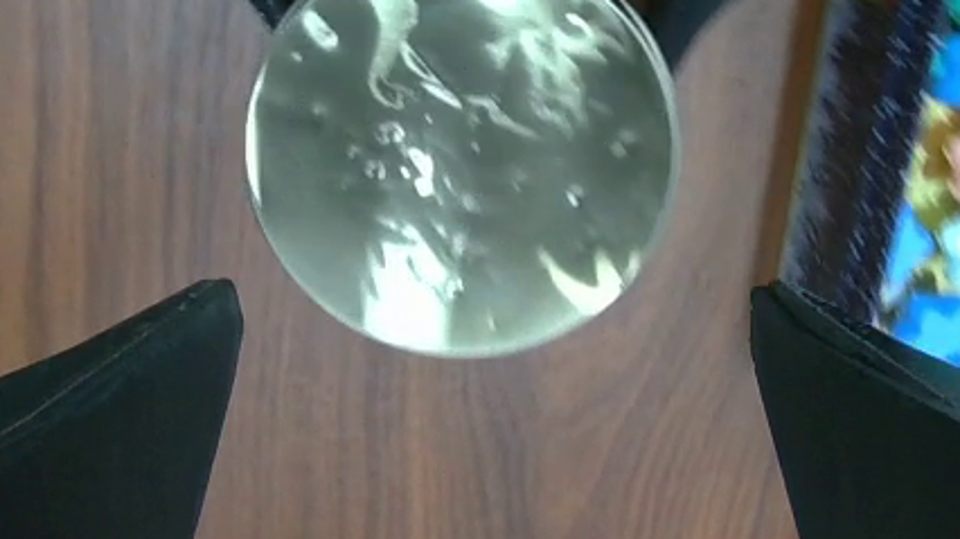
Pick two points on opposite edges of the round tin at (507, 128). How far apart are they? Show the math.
Physical size: about 8.2 cm
Edges: (274, 245), (659, 52)
Size in the image = sqrt((659 - 274)^2 + (245 - 52)^2) = 431 px
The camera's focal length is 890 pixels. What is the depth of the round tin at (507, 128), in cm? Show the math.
Distance = focal length * physical size / size in the image = 890 * 8.2 / 431 = 16.9 cm
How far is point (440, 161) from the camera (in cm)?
16.9
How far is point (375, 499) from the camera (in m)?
0.28
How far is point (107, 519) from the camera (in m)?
0.10
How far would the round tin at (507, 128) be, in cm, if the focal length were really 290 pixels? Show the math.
Distance = focal length * physical size / size in the image = 290 * 8.2 / 431 = 5.5 cm
